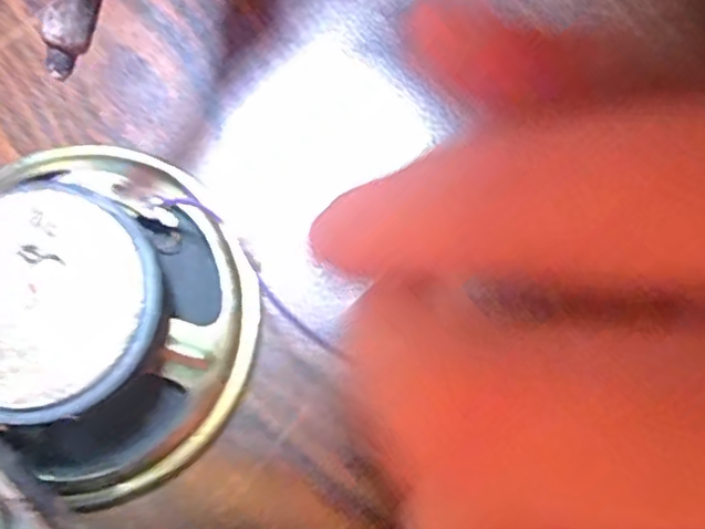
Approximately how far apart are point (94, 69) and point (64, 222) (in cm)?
5.1

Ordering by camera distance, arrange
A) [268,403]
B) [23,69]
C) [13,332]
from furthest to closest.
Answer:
[23,69], [268,403], [13,332]

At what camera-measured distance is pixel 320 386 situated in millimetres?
155

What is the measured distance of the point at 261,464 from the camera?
5.99 inches

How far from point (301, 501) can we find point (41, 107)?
10.5 cm

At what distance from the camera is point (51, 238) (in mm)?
140

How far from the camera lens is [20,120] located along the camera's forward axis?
0.17 metres

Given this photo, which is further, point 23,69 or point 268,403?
point 23,69

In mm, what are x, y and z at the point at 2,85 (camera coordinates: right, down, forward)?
(-81, -41, 174)

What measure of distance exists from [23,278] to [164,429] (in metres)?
0.04

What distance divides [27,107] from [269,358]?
8.1cm

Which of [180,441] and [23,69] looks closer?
[180,441]

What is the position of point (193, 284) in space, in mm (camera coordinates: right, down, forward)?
(-32, 4, 155)

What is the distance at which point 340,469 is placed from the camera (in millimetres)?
151

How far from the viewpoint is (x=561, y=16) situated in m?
0.18

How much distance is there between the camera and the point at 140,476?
0.488ft

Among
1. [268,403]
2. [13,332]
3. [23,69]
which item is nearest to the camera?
[13,332]

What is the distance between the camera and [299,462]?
0.498 ft

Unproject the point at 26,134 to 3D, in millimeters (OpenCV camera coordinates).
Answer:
(-74, -29, 171)

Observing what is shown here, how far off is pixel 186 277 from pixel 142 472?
0.127 ft

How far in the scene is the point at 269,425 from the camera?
15.4cm
